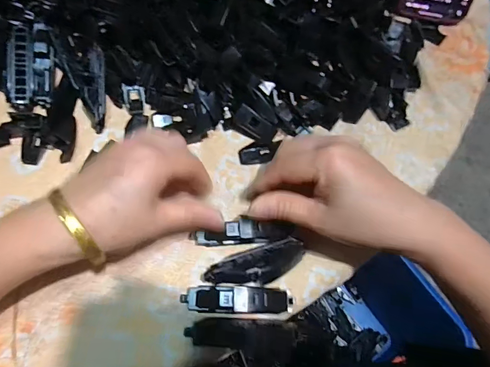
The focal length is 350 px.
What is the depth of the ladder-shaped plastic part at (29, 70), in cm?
32.6
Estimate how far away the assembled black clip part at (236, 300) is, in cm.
26.4
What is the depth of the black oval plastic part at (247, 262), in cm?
26.9
